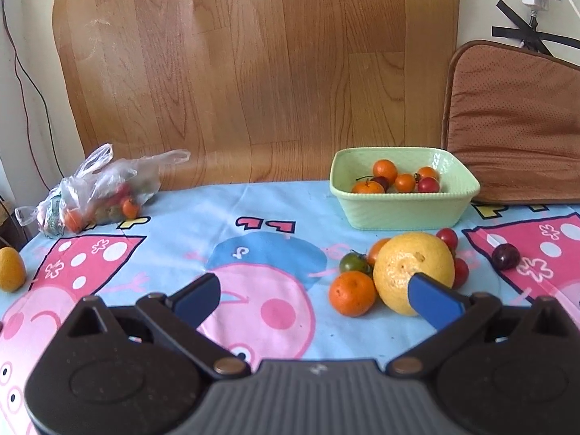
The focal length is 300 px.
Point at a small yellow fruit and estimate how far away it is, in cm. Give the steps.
Position in the image: (410, 253)
Endpoints: (379, 296), (445, 243)
Span in the image = sqrt((445 - 379)^2 + (296 - 243)^2) = 85 px
Physical span ≈ 6.4 cm
Distance from the camera = focal length * physical span / span in the image = 300 * 6.4 / 85 = 22.6 cm
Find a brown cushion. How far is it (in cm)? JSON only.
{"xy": [519, 110], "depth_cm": 42.4}
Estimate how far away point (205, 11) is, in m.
0.383
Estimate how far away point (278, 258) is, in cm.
30.9
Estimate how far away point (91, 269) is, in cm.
30.0
